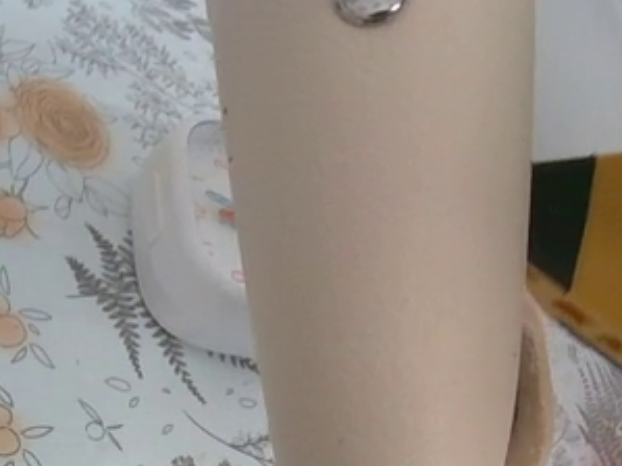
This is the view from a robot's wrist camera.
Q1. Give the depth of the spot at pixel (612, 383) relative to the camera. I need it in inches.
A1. 25.2 inches

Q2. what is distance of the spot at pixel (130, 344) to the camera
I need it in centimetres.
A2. 29.5 centimetres

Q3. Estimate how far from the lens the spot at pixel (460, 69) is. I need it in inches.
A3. 2.5 inches

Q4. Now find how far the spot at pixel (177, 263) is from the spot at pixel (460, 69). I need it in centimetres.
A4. 24.1 centimetres

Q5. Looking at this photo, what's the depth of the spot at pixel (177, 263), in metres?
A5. 0.297 metres

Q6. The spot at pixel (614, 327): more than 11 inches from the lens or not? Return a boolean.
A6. false

